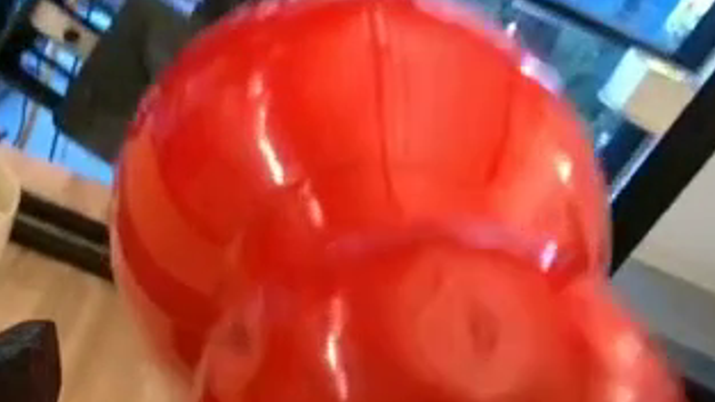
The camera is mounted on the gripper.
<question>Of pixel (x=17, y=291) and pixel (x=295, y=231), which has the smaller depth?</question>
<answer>Pixel (x=295, y=231).</answer>
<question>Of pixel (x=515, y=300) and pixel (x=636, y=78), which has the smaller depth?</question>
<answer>Pixel (x=515, y=300).</answer>
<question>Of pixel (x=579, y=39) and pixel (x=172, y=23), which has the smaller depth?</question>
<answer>Pixel (x=172, y=23).</answer>
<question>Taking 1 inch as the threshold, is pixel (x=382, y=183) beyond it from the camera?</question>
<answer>Yes.</answer>
